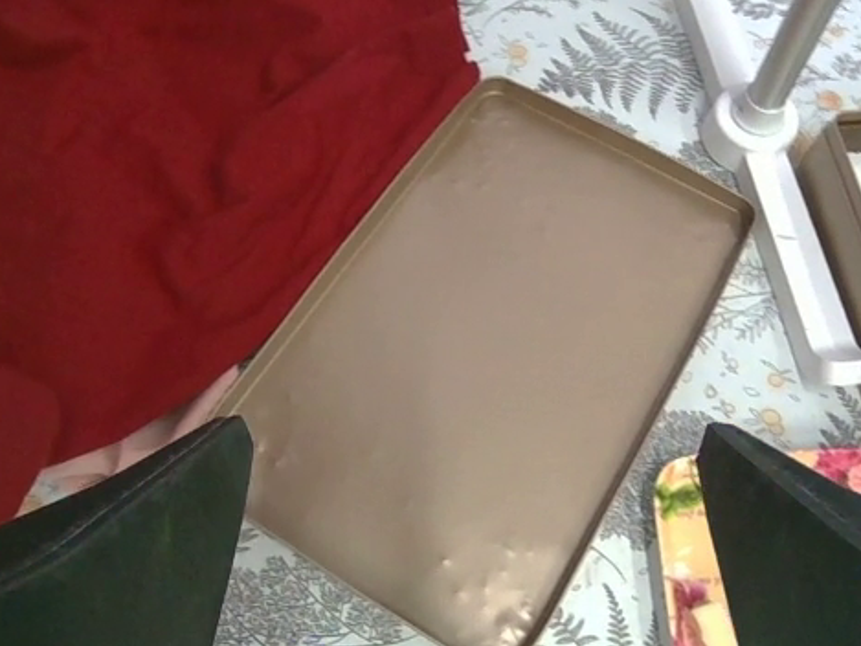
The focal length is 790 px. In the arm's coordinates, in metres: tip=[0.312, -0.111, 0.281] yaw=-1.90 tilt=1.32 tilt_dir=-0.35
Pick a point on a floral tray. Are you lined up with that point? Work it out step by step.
Floral tray: at (678, 527)
Where the gripper would land if lowered straight down: (442, 610)
Gap right in the picture ≈ 0.124 m
Gap up in the picture ≈ 0.043 m
Picture right, in the arm's axes = (cos(yaw), sin(yaw)) = (cos(-1.90), sin(-1.90)) = (-0.323, -0.946)
Picture up, in the arm's axes = (-sin(yaw), cos(yaw)) = (0.946, -0.323)
Move = gap right * picture right + gap up * picture up = 0.124 * (-0.323, -0.946) + 0.043 * (0.946, -0.323) = (0.001, -0.131) m
Target = tip + move = (0.312, -0.111) + (0.001, -0.131) = (0.313, -0.242) m
Length of the move = sqrt(0.001^2 + (-0.131)^2) = 0.131 m
Lined up (within 0.02 m)? 0.131 >= 0.02, so no
